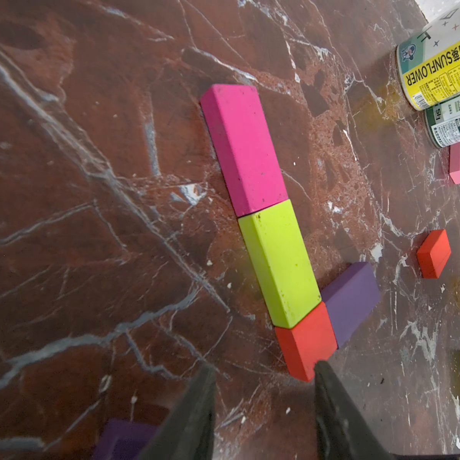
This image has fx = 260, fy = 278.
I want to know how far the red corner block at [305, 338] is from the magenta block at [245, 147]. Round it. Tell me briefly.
Looks like 4 inches.
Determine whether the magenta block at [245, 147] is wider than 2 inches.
Nope
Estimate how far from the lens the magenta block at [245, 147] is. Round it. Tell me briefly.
5 inches.
